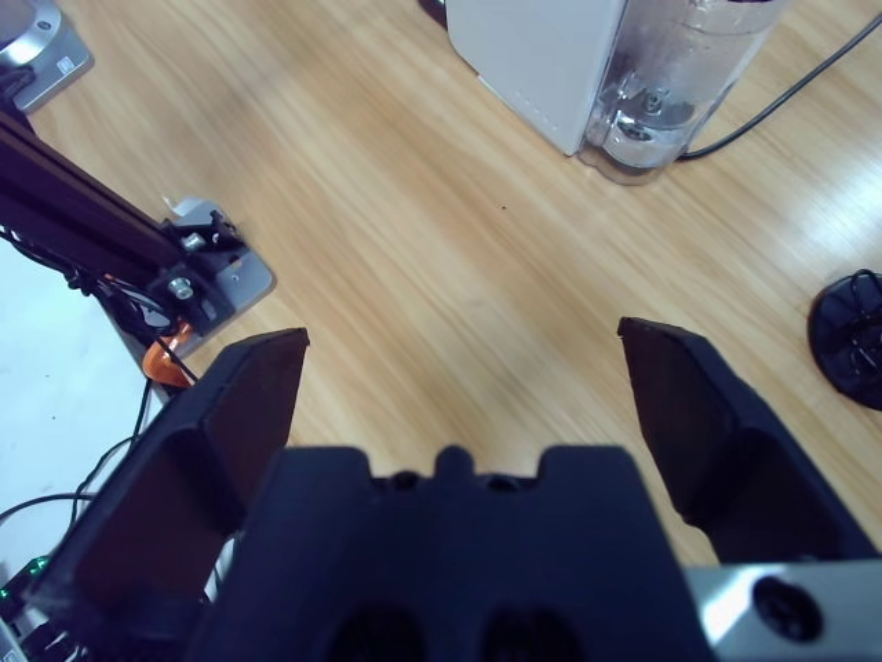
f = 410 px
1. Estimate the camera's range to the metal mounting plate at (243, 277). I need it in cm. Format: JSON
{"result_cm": 35.4}
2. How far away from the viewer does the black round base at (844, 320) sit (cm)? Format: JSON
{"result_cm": 31.2}
